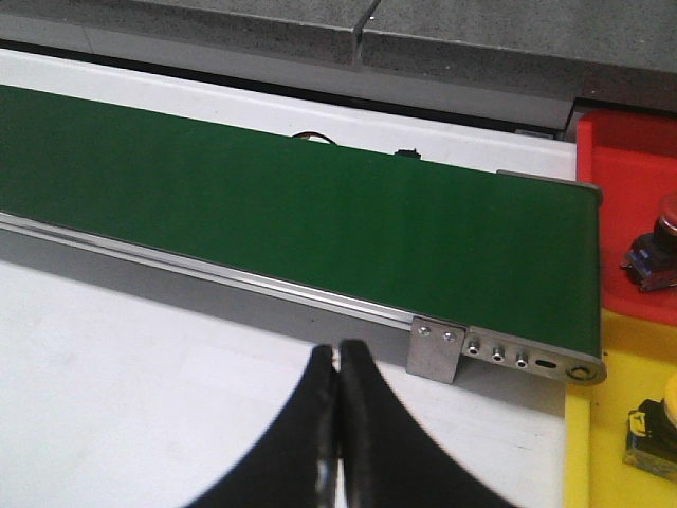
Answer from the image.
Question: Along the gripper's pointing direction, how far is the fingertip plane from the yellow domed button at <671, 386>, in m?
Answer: Approx. 0.14 m

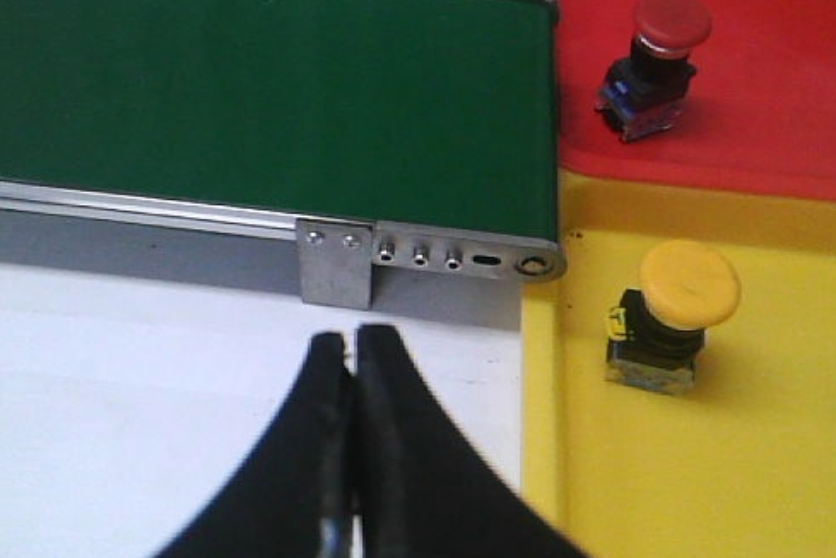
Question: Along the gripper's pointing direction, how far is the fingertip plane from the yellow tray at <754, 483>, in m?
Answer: Approx. 0.19 m

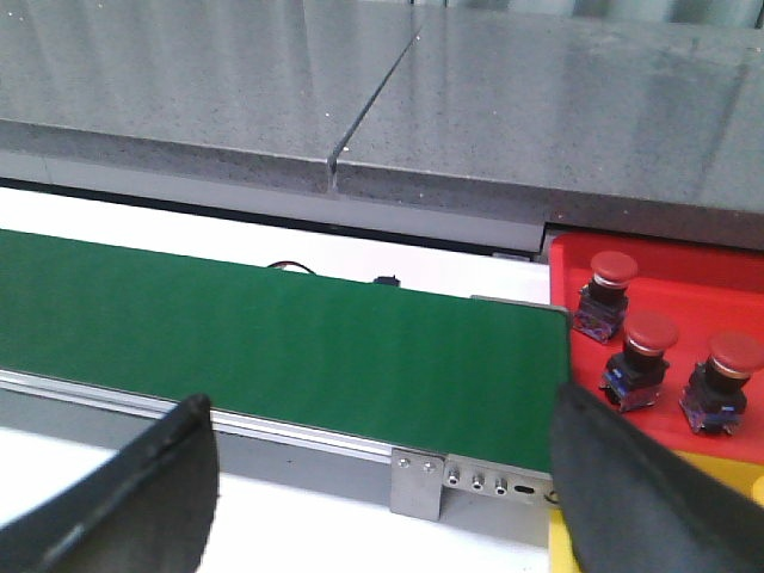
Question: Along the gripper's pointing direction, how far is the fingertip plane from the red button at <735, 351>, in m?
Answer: Approx. 0.27 m

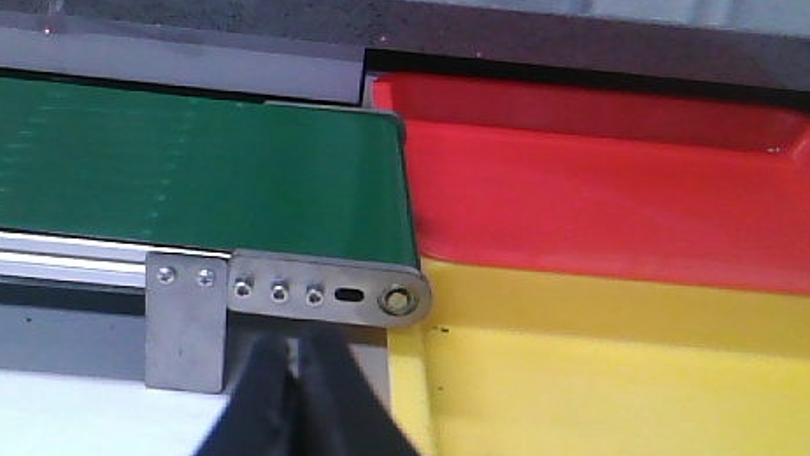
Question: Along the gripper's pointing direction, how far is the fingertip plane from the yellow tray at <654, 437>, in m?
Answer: Approx. 0.20 m

